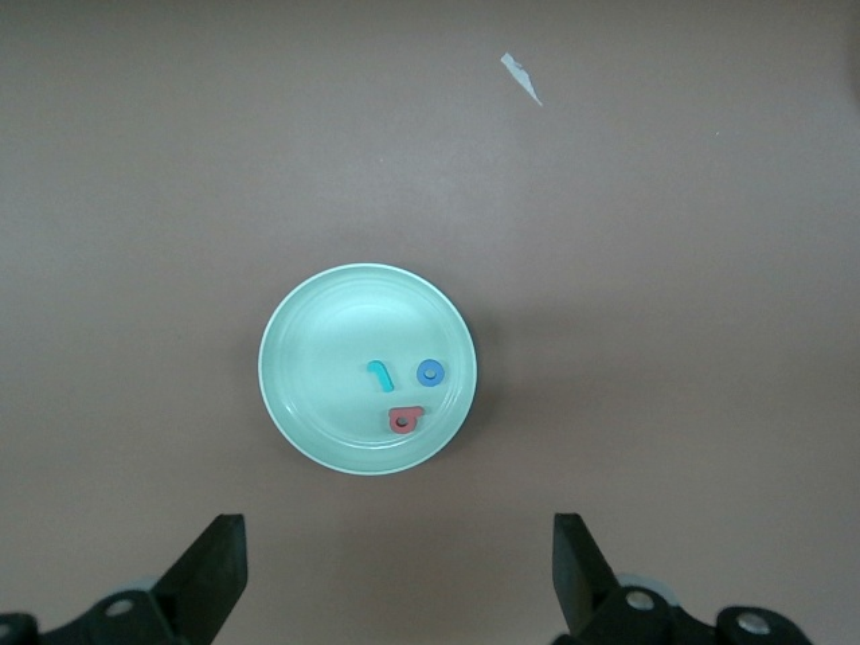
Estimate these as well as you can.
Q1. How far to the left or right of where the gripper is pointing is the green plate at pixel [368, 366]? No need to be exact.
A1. left 5 cm

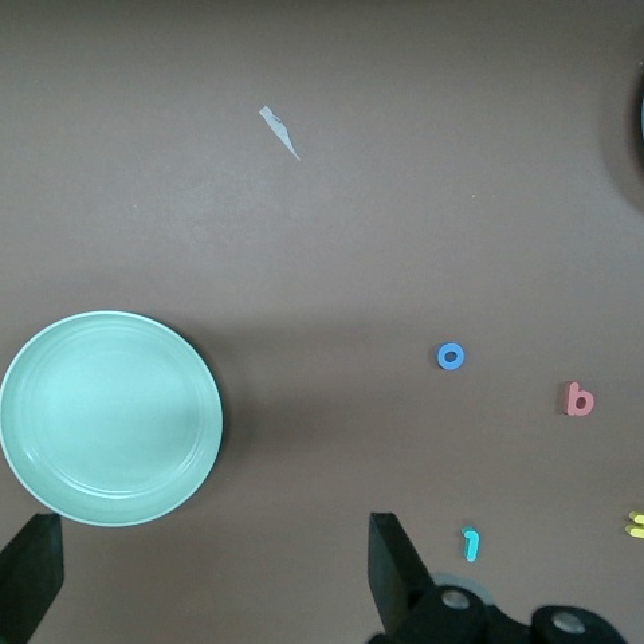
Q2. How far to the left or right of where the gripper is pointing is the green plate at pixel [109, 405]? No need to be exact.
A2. left 12 cm

